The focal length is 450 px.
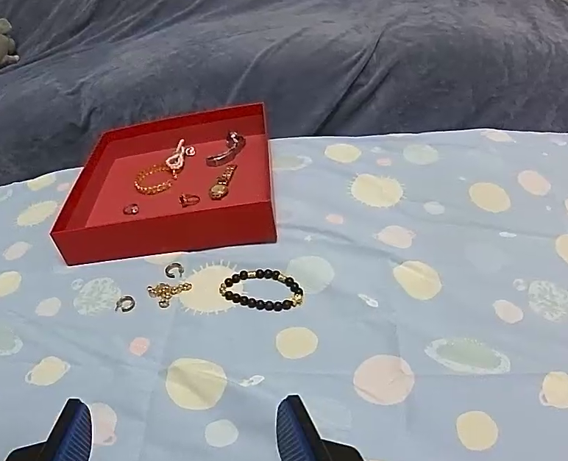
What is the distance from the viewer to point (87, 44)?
4.052ft

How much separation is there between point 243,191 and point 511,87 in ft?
2.661

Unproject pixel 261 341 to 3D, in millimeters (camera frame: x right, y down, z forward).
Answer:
(-18, 92, 371)

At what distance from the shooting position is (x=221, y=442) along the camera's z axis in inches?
11.81

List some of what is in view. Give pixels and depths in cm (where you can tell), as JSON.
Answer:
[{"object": "black bead bracelet", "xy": [262, 290]}, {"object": "red tray", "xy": [164, 245], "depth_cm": 45.9}]

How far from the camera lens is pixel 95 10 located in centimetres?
125.1

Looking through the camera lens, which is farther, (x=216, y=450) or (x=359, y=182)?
(x=359, y=182)

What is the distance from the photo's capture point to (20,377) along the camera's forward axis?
0.351 metres

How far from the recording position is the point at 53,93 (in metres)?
1.007

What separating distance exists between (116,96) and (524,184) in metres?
0.880

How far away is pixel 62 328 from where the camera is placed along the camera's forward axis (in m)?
0.397

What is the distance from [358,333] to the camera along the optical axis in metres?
0.368

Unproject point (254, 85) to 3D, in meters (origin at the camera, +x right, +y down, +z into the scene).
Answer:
(-0.056, -0.327, 0.989)

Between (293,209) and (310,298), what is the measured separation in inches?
5.18

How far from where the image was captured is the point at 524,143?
579 mm

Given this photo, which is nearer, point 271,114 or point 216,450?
point 216,450

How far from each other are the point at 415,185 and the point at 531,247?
6.15 inches

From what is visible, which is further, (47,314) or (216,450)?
(47,314)
